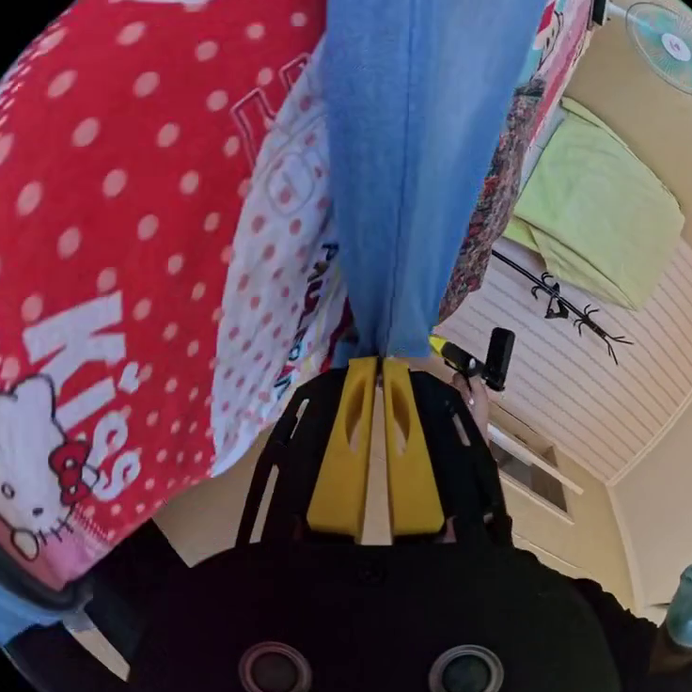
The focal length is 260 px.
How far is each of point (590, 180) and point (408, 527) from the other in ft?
4.760

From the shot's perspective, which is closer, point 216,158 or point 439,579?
point 439,579

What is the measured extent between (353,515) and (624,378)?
193.6 cm

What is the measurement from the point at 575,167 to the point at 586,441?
1.684 metres

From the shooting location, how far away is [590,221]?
768 millimetres

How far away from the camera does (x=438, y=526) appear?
0.054m

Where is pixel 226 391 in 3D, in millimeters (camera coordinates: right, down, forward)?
(-85, 30, 176)

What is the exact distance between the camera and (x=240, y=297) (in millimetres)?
142

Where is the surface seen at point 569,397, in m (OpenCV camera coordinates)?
(1.390, 0.306, 1.254)

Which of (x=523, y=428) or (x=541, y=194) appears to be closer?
(x=541, y=194)

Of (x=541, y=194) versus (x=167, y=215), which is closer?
(x=167, y=215)

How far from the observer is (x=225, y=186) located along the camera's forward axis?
0.096 m

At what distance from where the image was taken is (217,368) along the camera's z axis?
157 mm

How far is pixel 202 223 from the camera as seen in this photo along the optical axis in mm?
98

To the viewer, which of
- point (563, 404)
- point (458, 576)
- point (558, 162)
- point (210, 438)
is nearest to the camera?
point (458, 576)

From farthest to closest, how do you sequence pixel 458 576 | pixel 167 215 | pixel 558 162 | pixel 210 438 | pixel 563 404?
pixel 563 404 > pixel 558 162 > pixel 210 438 > pixel 167 215 > pixel 458 576

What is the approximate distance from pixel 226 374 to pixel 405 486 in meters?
0.141

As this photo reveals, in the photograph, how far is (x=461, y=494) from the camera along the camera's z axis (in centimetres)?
6.1

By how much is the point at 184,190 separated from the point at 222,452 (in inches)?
7.79

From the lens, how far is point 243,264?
13.1 cm

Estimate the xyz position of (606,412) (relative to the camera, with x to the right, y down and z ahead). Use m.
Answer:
(1.658, 0.404, 1.119)

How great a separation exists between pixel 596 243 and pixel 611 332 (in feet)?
1.884

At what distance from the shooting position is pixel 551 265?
1.013 meters
